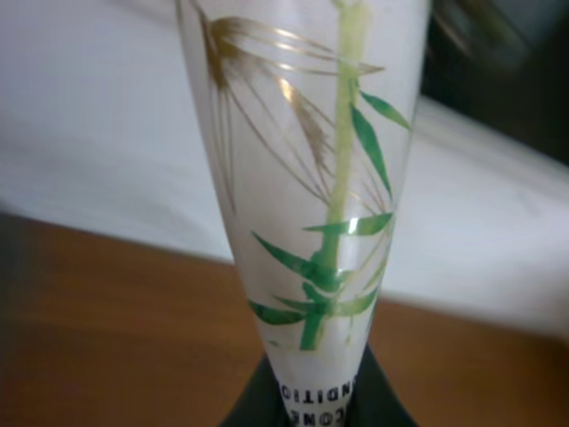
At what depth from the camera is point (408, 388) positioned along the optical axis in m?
0.680

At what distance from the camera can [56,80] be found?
0.440m

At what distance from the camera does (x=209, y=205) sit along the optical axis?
577 millimetres

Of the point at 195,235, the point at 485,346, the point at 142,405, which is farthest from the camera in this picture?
the point at 485,346

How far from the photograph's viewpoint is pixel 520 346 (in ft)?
2.913

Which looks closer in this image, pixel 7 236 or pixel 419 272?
pixel 7 236

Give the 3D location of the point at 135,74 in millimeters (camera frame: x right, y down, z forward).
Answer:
(-159, -150, 432)

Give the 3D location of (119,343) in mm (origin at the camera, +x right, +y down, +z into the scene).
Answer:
(-222, 176, 543)

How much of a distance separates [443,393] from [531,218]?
1.206 feet

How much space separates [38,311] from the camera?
53.0 cm

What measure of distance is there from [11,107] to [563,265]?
2.983 feet

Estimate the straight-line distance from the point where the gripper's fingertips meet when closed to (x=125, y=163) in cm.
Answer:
49.0

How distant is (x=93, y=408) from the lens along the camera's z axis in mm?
483

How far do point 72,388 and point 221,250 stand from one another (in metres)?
0.269

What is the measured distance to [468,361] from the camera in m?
0.785

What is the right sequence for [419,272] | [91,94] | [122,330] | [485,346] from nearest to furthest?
[91,94], [122,330], [419,272], [485,346]

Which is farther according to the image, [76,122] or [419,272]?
[419,272]

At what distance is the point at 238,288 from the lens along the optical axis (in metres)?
0.674

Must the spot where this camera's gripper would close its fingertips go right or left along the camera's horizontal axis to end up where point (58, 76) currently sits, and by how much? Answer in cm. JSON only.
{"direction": "left", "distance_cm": 25.0}

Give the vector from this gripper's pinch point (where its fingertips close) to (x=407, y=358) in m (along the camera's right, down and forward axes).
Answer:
(0.229, 0.247, 0.628)

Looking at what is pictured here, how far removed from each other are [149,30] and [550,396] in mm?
1045

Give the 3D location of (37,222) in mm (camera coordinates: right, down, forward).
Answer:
(-366, 13, 608)

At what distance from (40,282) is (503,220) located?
69.5cm

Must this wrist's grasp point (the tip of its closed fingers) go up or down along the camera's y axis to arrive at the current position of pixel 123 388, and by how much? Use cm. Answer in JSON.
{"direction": "down", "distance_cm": 18.9}

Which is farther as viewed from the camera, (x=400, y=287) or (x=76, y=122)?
(x=400, y=287)

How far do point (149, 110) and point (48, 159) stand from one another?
0.164 m

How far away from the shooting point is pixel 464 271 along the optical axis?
2.314 feet
